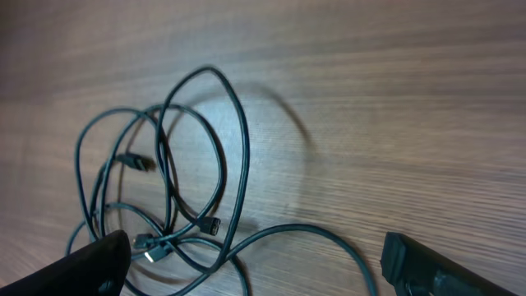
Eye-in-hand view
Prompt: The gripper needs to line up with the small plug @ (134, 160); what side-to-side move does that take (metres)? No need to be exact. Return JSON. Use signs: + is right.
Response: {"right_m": -0.15}

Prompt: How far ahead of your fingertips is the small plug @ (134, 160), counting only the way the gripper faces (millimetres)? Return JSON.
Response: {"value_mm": 199}

